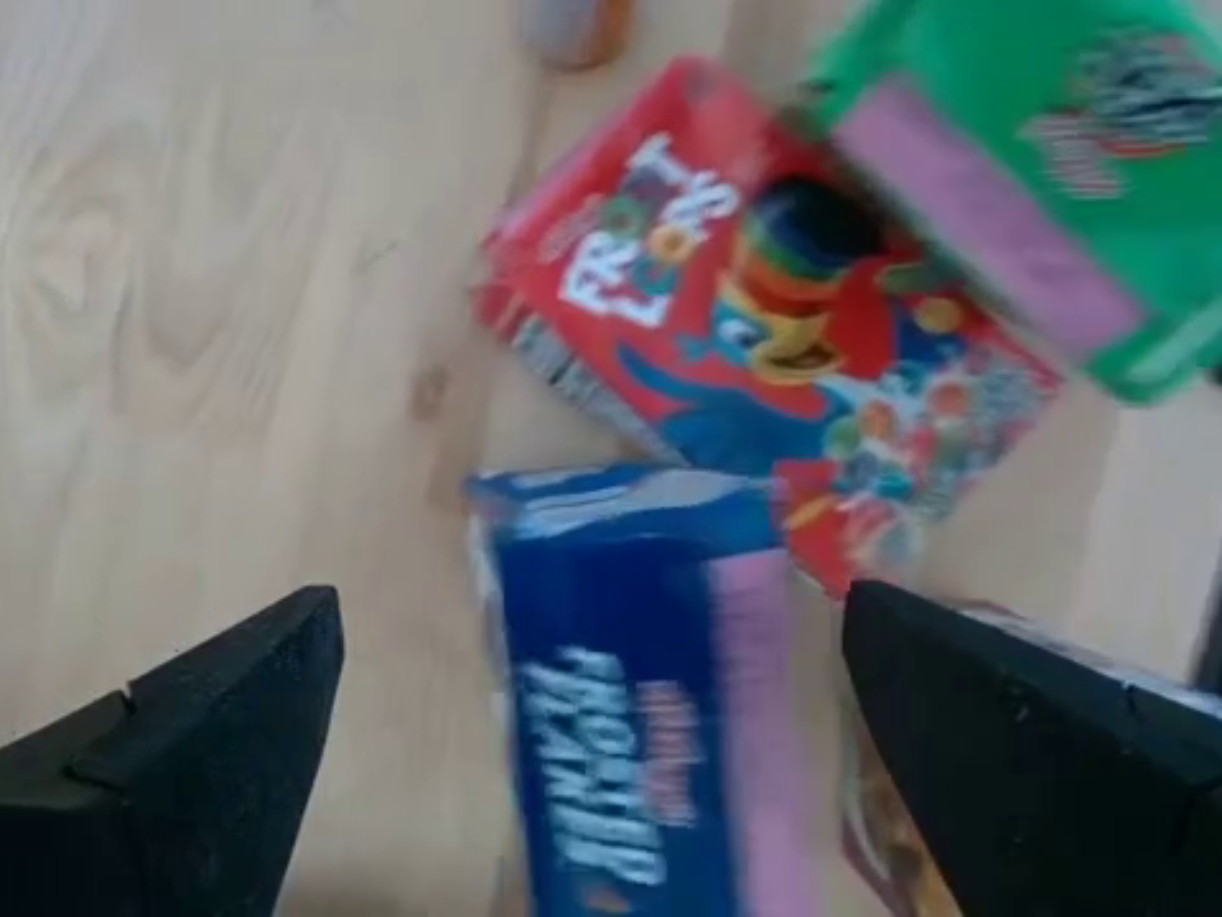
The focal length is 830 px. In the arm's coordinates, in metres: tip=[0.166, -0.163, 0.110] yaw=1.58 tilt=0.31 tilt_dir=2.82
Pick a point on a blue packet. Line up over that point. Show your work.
Blue packet: at (632, 556)
Going straight down, the gripper lands at: (504, 514)
Gap right in the picture: about 0.007 m
Gap up in the picture: about 0.007 m (measured parallel to the ground, though from here the point appears below the landing spot)
Picture right, in the arm's axes = (cos(yaw), sin(yaw)) = (cos(1.58), sin(1.58)) = (-0.009, 1.000)
Picture up, in the arm's axes = (-sin(yaw), cos(yaw)) = (-1.000, -0.009)
Move = gap right * picture right + gap up * picture up = 0.007 * (-0.009, 1.000) + 0.007 * (-1.000, -0.009) = (-0.007, 0.007) m
New position = tip + move = (0.166, -0.163) + (-0.007, 0.007) = (0.159, -0.156) m
Distance to move = sqrt((-0.007)^2 + 0.007^2) = 0.010 m
Lined up before the move (within 0.02 m)? 0.010 < 0.02, so yes
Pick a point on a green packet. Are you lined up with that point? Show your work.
Green packet: at (1078, 141)
Going straight down, the gripper lands at: (504, 514)
Gap right in the picture: about 0.072 m
Gap up in the picture: about 0.065 m
Picture right, in the arm's axes = (cos(yaw), sin(yaw)) = (cos(1.58), sin(1.58)) = (-0.009, 1.000)
Picture up, in the arm's axes = (-sin(yaw), cos(yaw)) = (-1.000, -0.009)
Move = gap right * picture right + gap up * picture up = 0.072 * (-0.009, 1.000) + 0.065 * (-1.000, -0.009) = (-0.066, 0.071) m
New position = tip + move = (0.166, -0.163) + (-0.066, 0.071) = (0.100, -0.092) m
Distance to move = sqrt((-0.066)^2 + 0.071^2) = 0.097 m
Lined up (within 0.02 m)? 0.097 >= 0.02, so no
